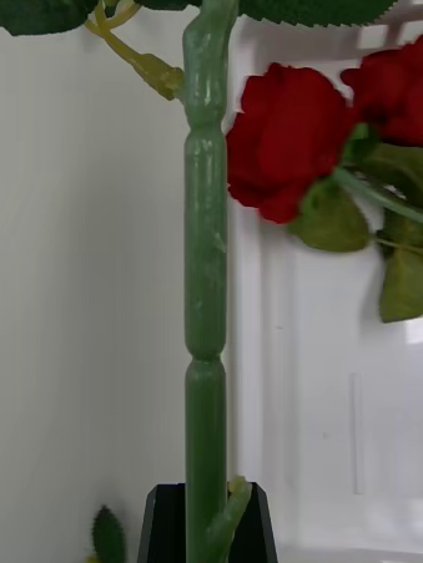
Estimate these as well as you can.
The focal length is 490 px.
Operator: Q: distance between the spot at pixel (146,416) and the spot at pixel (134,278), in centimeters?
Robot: about 9.7 cm
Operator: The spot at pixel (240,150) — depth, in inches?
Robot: about 9.7 in
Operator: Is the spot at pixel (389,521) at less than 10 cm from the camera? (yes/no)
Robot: no
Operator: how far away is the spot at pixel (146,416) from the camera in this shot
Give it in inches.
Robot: about 13.6 in
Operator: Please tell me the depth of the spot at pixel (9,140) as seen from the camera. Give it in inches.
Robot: about 14.7 in
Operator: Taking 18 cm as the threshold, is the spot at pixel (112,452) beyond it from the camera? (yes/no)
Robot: yes
